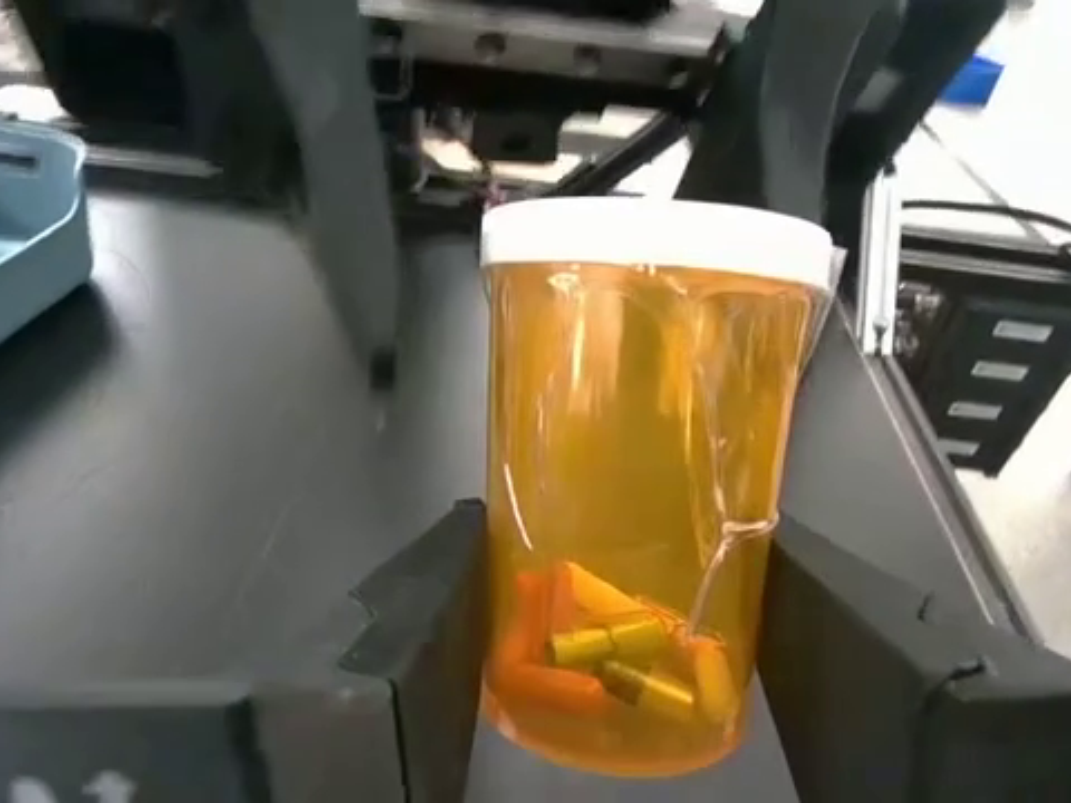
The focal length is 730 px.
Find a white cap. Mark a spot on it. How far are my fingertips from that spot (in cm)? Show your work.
Where the fingertips would meet: at (617, 534), depth ≈ 11.0 cm
White cap: at (750, 242), depth ≈ 7.9 cm
Forward = object depth − fingertip depth = 7.9 − 11.0 = -3.1 cm
Right of the fingertips ≈ 1.2 cm
Down from the fingertips ≈ -3.7 cm
Total distance = √(forward² + right² + down²) = √((-3.1)² + 1.2² + (-3.7)²) = 5.0 cm
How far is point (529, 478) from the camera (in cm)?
8.9
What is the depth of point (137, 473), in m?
0.34
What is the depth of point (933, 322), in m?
0.60
